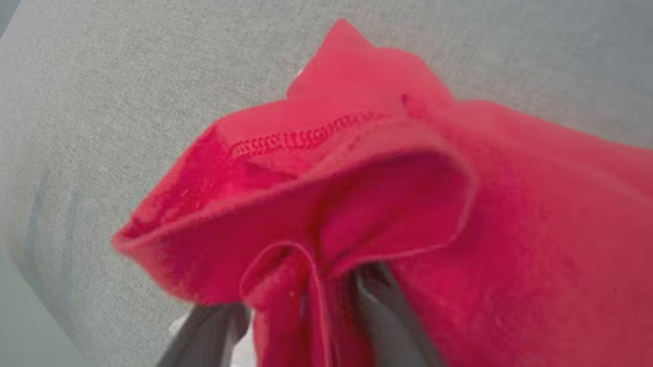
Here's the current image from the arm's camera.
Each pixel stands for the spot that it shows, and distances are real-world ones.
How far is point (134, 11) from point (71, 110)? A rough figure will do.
8 cm
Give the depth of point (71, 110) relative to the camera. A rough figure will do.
22 cm
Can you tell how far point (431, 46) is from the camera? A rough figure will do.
14 cm
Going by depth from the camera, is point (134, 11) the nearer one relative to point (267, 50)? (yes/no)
No
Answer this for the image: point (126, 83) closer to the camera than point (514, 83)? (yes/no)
No
